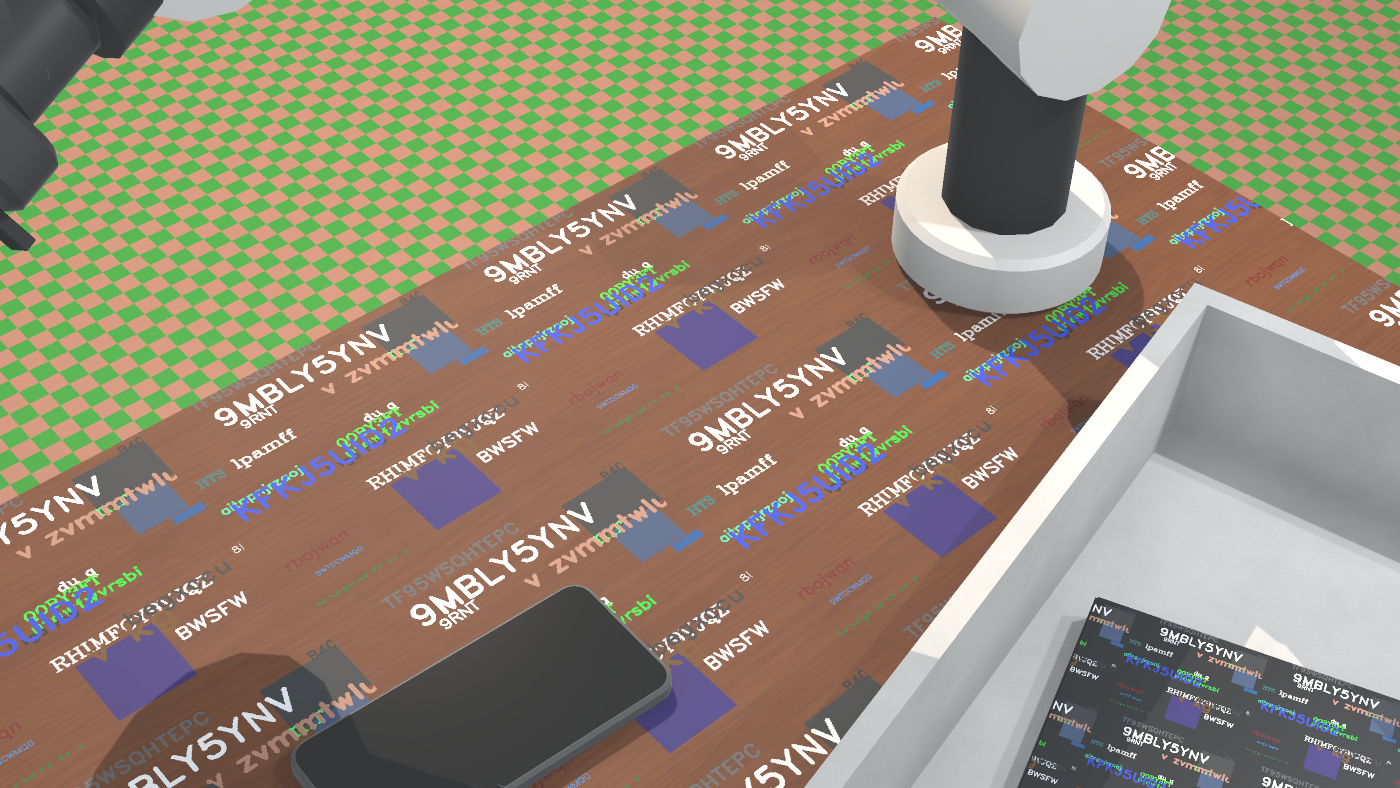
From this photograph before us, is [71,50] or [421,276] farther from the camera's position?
[421,276]

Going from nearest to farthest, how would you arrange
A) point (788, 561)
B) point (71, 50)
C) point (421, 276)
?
point (71, 50)
point (788, 561)
point (421, 276)

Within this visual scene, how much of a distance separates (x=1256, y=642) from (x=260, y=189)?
140.9 centimetres

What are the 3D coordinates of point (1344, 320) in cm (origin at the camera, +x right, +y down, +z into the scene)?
(31.8, -3.6, 94.9)

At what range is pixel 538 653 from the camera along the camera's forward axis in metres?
0.784

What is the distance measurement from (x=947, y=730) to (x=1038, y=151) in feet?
0.959

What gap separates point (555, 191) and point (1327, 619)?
4.237ft

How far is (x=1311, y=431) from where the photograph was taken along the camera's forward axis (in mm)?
850

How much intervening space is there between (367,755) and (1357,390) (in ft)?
1.444

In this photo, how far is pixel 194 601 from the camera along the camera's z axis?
812mm

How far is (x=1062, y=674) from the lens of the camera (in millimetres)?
786

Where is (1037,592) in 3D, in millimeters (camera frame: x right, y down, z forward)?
(139, 82, 793)

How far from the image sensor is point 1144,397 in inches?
31.97

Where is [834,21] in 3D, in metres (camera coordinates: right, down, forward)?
(0.156, -0.431, 2.227)

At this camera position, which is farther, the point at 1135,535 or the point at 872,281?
the point at 872,281

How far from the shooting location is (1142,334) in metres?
0.940

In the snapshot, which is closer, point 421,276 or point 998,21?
point 998,21

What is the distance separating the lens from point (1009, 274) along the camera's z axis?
3.038 ft

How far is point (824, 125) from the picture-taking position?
3.475 ft

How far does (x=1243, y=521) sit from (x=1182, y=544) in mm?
32

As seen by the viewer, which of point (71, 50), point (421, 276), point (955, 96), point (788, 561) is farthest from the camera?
point (421, 276)

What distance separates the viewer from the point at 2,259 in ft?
6.250

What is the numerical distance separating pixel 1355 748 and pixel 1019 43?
12.67 inches
